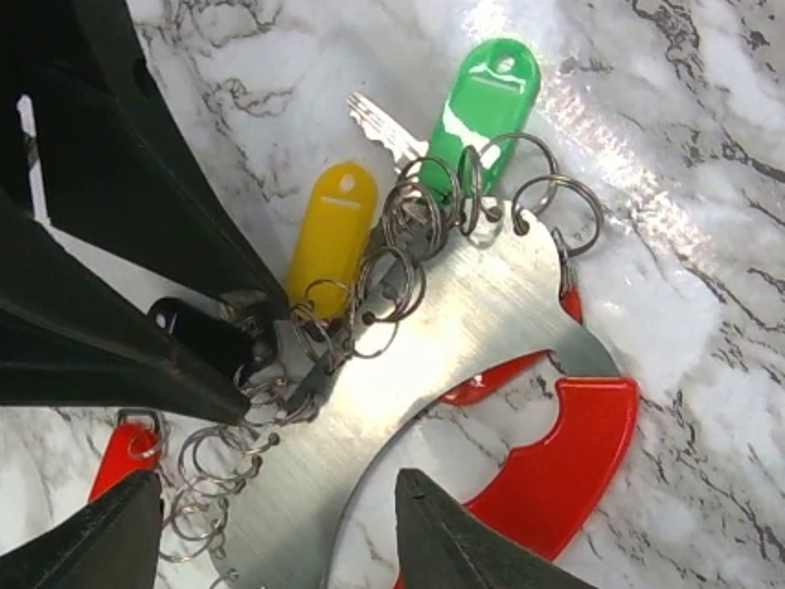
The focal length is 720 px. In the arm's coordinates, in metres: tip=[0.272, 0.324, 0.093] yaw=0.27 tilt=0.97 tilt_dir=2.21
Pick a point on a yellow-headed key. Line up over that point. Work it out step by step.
Yellow-headed key: pixel (333, 234)
Where the gripper would land: (406, 456)
Offset right in the picture ≈ -0.019 m
Offset up in the picture ≈ 0.067 m
Picture right, in the arm's axes = (cos(yaw), sin(yaw)) = (cos(0.27), sin(0.27)) = (0.964, 0.267)
Picture up, in the arm's axes = (-sin(yaw), cos(yaw)) = (-0.267, 0.964)
Move = offset right × picture right + offset up × picture up = -0.019 × (0.964, 0.267) + 0.067 × (-0.267, 0.964) = (-0.036, 0.060) m
New position = tip + move = (0.272, 0.324) + (-0.036, 0.060) = (0.236, 0.384) m
Length of the move = √((-0.036)² + 0.060²) = 0.070 m
Already lined up (within 0.02 m)? 0.070 ≥ 0.02, so no
